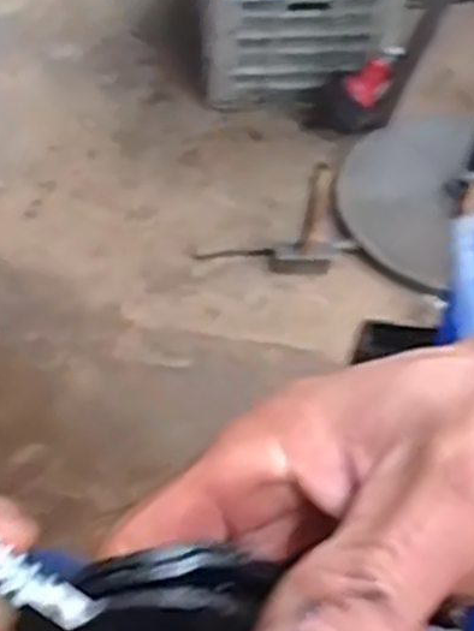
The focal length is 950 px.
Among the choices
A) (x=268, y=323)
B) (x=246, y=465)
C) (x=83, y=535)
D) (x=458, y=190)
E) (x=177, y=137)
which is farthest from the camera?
(x=177, y=137)

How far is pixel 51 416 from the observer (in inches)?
55.21

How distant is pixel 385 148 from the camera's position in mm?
1881

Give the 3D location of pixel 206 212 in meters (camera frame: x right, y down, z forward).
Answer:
(-0.059, -0.192, 1.790)

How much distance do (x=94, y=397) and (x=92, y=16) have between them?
1.125 metres

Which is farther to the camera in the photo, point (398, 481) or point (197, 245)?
point (197, 245)

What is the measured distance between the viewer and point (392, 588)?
0.566 ft

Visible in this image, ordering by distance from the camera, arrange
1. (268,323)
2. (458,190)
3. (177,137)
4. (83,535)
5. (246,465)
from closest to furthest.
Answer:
(246,465), (83,535), (268,323), (458,190), (177,137)

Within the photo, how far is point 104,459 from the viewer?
55.64 inches

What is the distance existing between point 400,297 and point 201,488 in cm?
148.6

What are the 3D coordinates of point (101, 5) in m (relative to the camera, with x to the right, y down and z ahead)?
(-0.315, -0.718, 2.223)

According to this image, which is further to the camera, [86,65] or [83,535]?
[86,65]

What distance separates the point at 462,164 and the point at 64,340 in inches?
32.87

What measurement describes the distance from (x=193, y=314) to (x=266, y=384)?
0.198 m

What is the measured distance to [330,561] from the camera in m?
0.178

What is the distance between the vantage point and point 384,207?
1.877 m

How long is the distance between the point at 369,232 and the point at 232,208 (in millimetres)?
279

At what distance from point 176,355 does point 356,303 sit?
32.2cm

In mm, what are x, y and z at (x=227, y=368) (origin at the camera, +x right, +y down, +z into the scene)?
(-15, 85, 1521)

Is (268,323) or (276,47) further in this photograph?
(276,47)

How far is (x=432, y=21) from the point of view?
2.150 metres

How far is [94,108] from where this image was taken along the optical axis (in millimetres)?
2026

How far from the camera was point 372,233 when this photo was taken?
188.2 centimetres
